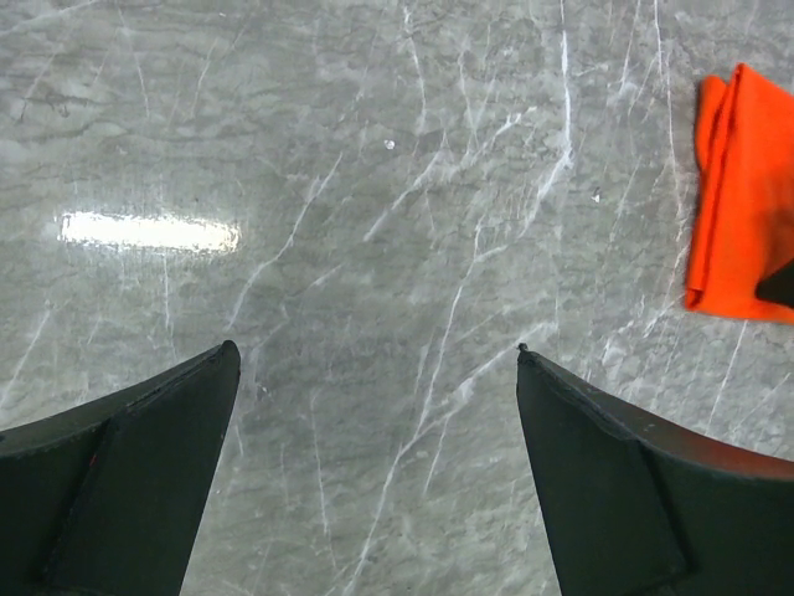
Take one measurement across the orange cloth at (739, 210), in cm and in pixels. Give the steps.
Physical size ≈ 22.4 cm
Edge pixels: (739, 65), (739, 317)
Size in the image = 317 - 65 = 252 px
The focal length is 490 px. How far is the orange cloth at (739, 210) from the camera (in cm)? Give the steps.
Depth = focal length × physical size / size in the image = 490 × 22.4 / 252 = 43.6 cm
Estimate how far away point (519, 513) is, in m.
0.377
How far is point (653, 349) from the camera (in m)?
0.416
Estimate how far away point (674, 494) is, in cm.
6.5
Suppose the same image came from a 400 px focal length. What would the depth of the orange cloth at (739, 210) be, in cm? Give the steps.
Depth = focal length × physical size / size in the image = 400 × 22.4 / 252 = 35.6 cm
